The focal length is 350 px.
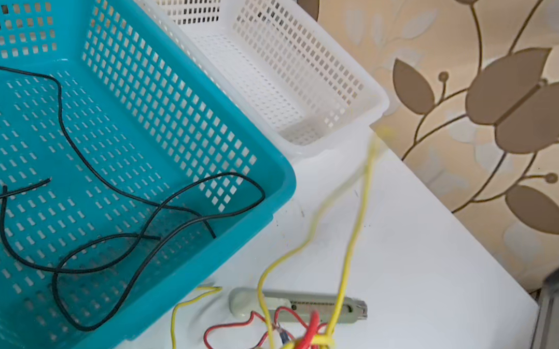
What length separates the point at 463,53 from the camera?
60.9 centimetres

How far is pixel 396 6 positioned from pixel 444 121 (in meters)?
0.213

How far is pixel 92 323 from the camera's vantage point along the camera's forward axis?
0.874ft

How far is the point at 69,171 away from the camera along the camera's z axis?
33.7 cm

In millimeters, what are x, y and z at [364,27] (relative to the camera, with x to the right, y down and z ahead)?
(164, -263, 704)

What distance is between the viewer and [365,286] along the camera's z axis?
426mm

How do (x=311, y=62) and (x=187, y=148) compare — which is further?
(x=311, y=62)

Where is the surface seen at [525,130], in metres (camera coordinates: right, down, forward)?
(0.396, -0.063, 0.582)

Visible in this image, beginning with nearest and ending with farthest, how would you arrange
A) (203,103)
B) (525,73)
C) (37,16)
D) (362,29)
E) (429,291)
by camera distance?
1. (203,103)
2. (37,16)
3. (429,291)
4. (525,73)
5. (362,29)

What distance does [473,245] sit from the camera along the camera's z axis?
588 millimetres

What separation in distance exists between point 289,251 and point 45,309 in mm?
244

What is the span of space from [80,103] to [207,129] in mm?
162

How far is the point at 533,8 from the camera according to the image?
21.19 inches

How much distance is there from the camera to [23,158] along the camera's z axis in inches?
12.77

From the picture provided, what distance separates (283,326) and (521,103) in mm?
511

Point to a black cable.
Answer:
(59, 101)

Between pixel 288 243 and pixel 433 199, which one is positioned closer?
pixel 288 243

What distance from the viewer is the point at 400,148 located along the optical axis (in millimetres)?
722
